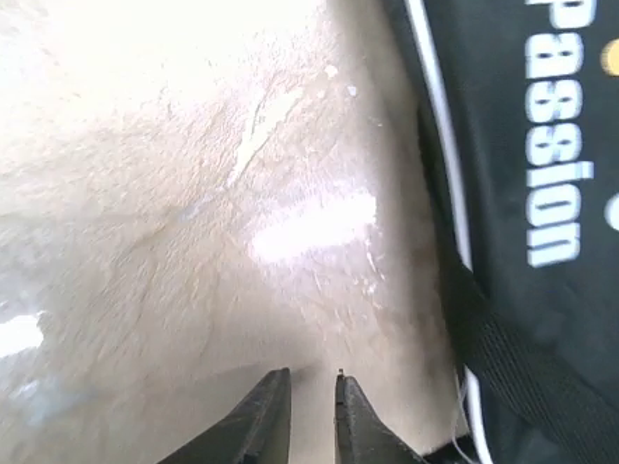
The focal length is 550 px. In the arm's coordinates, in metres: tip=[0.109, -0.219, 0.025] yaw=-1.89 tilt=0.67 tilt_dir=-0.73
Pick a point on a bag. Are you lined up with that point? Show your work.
Bag: pixel (600, 128)
Going straight down, the gripper lands at: (296, 361)
Error right in the image: about 0.074 m
Error up in the image: about 0.067 m
Image right, in the arm's axes = (cos(yaw), sin(yaw)) = (cos(-1.89), sin(-1.89)) = (-0.314, -0.949)
Image up, in the arm's axes = (-sin(yaw), cos(yaw)) = (0.949, -0.314)
Move = error right * image right + error up * image up = 0.074 * (-0.314, -0.949) + 0.067 * (0.949, -0.314) = (0.040, -0.091) m
Goal = tip + move = (0.109, -0.219) + (0.040, -0.091) = (0.149, -0.310) m
Distance to move = sqrt(0.040^2 + (-0.091)^2) = 0.099 m
Lined up (within 0.02 m)? 0.099 >= 0.02, so no
